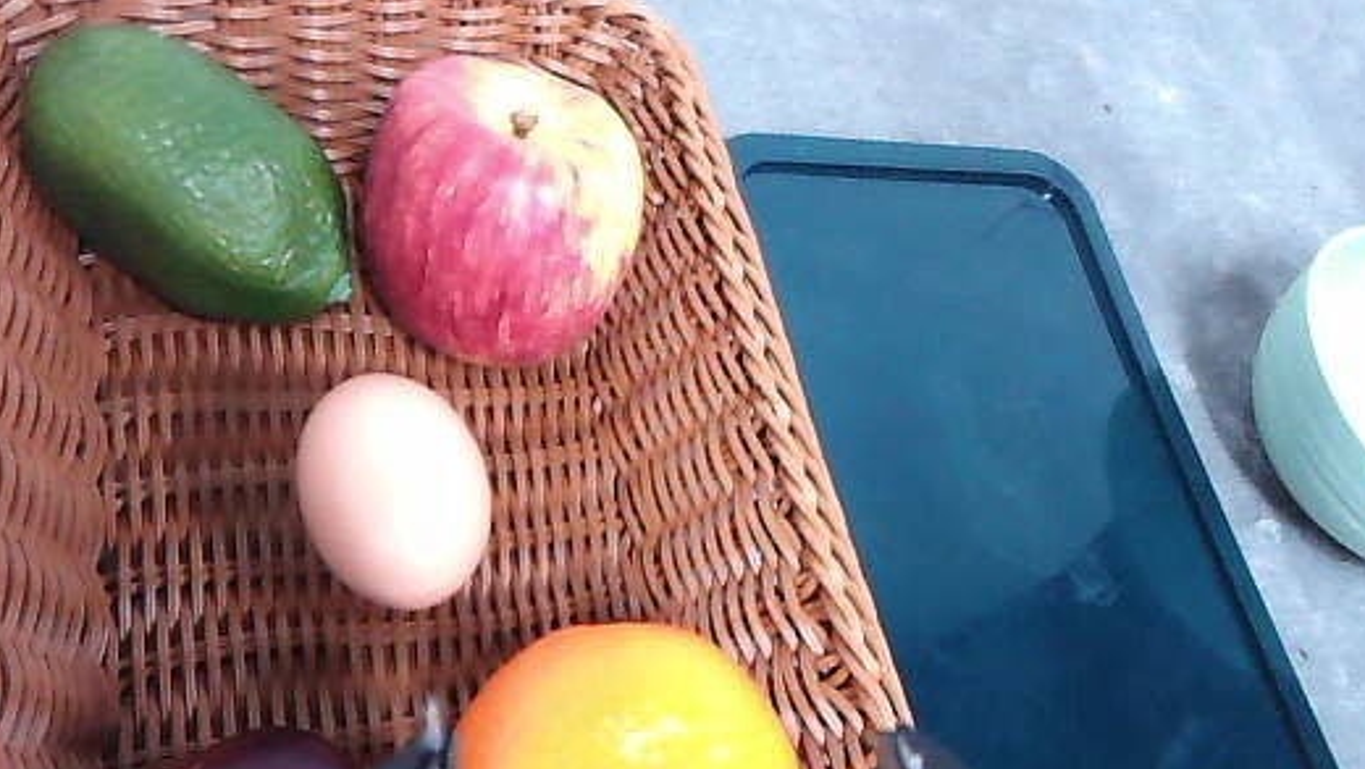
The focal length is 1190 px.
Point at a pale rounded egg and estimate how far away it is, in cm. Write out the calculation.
Position in the image: (392, 473)
Edges: (393, 376), (393, 607)
Apparent size = 607 − 376 = 231 px
Physical size ≈ 5.6 cm
Depth = focal length × physical size ÷ apparent size = 1190 × 5.6 ÷ 231 = 28.8 cm
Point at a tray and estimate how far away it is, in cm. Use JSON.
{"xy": [1085, 644], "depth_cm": 37.6}
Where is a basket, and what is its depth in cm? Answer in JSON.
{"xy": [106, 597], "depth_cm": 27.1}
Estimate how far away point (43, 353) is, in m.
0.271
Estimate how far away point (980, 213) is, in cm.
44.9
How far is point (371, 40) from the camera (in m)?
0.329
